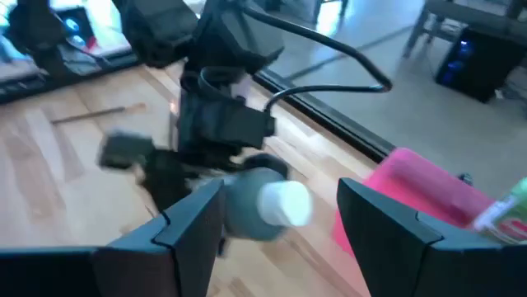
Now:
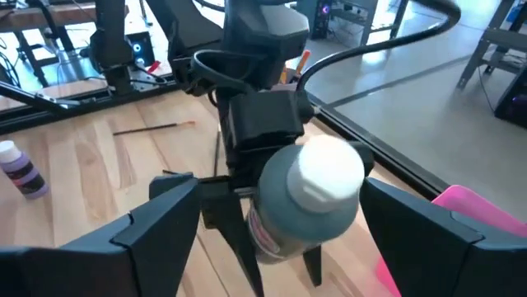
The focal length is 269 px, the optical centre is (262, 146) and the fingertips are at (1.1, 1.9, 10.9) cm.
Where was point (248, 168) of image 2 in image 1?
[202, 152]
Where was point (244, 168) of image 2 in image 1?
[198, 151]
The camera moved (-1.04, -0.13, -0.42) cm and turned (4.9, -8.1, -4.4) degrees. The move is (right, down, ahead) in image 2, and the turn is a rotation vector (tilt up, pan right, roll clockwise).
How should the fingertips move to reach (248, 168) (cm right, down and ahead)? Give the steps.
In image 1: (202, 152)
Lens distortion: small
With the camera's turn undone = (202, 152) rotated by (-4.9, 8.1, 4.4) degrees = (240, 172)
Parallax in x = 240 - 248 = -8 px, too small to triangulate
Estimated depth: about 21.6 cm
Right of the camera = (x - centre x) * depth / focal length = (248 - 262) * 21.6 / 269 = -1.1 cm
Down from the camera = (y - centre y) * depth / focal length = (168 - 146) * 21.6 / 269 = 1.8 cm
Offset = (right, down, depth) - fingertips = (-1.1, 1.8, 21.6) - (1.1, 1.9, 10.9) = (-2.2, -0.1, 10.7) cm
If I closed now, would that point be between the fingertips? no
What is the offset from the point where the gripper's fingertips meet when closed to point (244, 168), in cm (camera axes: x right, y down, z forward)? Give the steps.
In image 1: (198, 151)
Lens distortion: small
With the camera's turn undone = (198, 151) rotated by (-4.9, 8.1, 4.4) degrees = (236, 170)
Parallax in x = 236 - 244 = -8 px, too small to triangulate
Estimated depth: about 21.7 cm
Right of the camera = (x - centre x) * depth / focal length = (244 - 262) * 21.7 / 269 = -1.5 cm
Down from the camera = (y - centre y) * depth / focal length = (168 - 146) * 21.7 / 269 = 1.8 cm
Offset = (right, down, depth) - fingertips = (-1.5, 1.8, 21.7) - (1.1, 1.9, 10.9) = (-2.6, -0.1, 10.8) cm
If I closed now, would that point be between the fingertips? no
